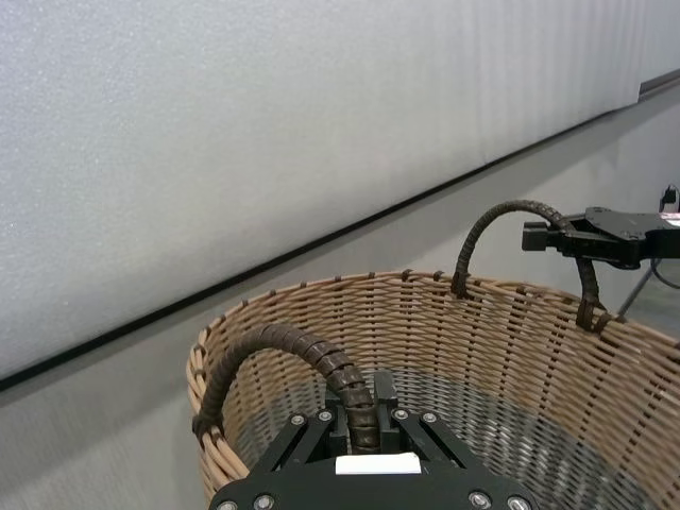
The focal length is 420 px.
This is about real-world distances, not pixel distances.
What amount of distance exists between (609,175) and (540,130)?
2.274ft

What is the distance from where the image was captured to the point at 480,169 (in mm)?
929

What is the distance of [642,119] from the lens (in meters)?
1.715

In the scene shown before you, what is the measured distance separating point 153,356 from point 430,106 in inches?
23.88

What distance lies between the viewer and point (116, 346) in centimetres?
46.5

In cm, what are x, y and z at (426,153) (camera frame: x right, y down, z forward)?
(16.7, -19.3, 76.1)

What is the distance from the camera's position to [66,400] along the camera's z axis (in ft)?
1.438

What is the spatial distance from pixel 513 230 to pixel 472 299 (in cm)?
66.9

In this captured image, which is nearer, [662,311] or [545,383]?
[545,383]

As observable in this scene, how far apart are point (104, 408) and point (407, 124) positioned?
23.88 inches

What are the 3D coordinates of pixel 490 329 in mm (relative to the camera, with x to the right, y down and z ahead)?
(177, 80, 474)

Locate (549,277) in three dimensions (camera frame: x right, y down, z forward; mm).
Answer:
(672, 58, 1299)

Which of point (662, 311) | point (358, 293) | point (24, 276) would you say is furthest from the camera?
point (662, 311)

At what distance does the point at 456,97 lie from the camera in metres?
0.793

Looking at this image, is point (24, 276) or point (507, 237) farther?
point (507, 237)

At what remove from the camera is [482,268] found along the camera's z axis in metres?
1.001

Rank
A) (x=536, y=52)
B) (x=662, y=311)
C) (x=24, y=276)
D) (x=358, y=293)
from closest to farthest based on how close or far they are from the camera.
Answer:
(x=24, y=276) < (x=358, y=293) < (x=536, y=52) < (x=662, y=311)

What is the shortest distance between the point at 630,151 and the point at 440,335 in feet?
5.519

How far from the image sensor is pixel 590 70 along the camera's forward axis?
3.985 feet

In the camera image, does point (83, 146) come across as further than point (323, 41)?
No

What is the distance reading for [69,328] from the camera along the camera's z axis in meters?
0.416

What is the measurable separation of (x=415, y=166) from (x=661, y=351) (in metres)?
0.486

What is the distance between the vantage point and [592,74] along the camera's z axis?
123.3cm
